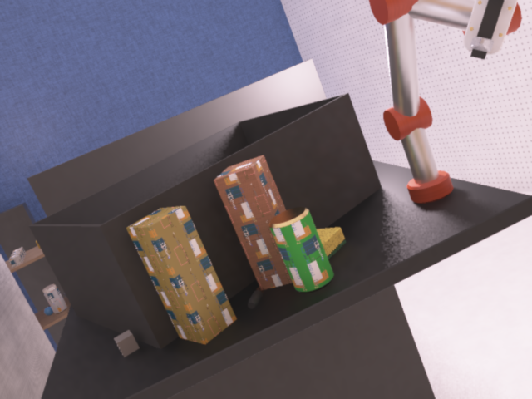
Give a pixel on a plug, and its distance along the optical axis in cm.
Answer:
[255, 298], 87.3 cm

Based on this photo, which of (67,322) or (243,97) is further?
(243,97)

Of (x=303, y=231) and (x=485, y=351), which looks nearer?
(x=303, y=231)

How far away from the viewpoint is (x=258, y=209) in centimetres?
86.9

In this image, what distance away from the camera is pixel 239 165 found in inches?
35.54

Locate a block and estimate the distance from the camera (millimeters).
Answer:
(126, 343), 885 millimeters

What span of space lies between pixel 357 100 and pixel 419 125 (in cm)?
309.3

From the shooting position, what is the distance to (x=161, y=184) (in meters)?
1.304

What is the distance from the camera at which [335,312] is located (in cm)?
81.0

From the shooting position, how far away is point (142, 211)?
84.9 cm

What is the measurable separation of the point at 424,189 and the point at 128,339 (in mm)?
580

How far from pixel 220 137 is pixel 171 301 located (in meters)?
0.664

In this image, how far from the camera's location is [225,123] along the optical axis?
5.080 feet

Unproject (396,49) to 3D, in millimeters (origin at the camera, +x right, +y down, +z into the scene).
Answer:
(212, -242, 877)

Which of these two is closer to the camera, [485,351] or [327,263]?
[327,263]

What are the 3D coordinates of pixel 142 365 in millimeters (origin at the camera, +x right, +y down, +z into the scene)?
(-189, 254, 833)

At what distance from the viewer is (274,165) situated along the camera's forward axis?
3.327ft

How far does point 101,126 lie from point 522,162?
2.565 m

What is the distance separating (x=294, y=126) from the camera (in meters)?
1.047
